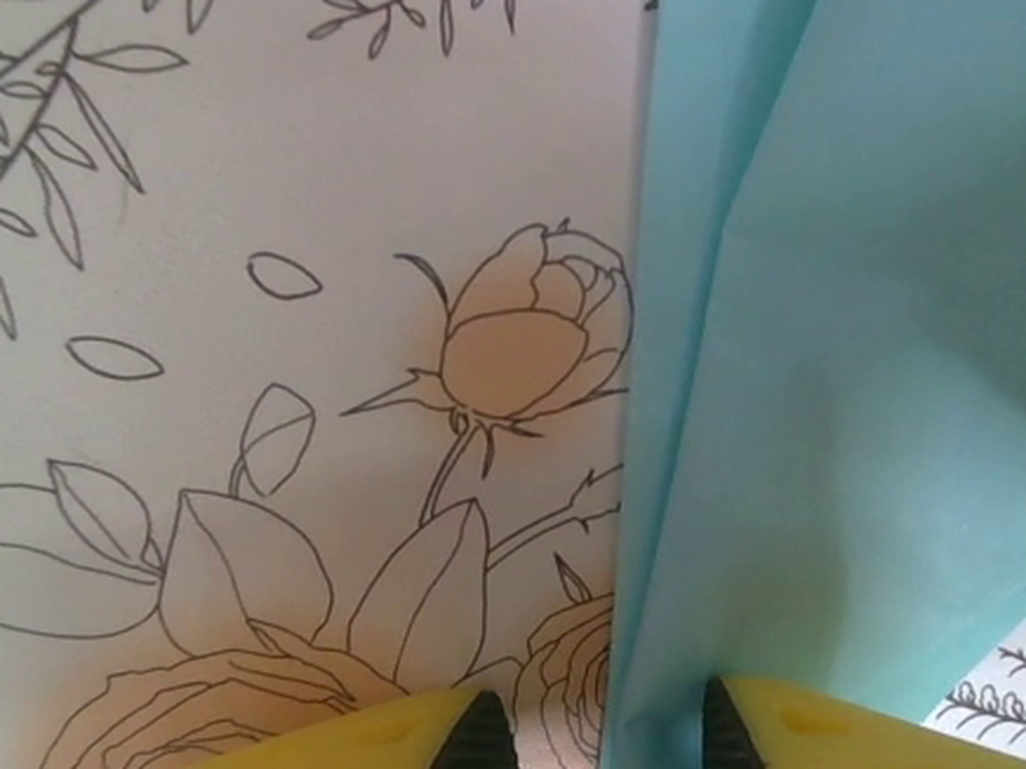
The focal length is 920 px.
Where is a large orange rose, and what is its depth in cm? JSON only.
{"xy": [154, 720], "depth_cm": 8.5}
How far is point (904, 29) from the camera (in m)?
0.079
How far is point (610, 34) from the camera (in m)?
0.077
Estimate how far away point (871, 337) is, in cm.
8.7
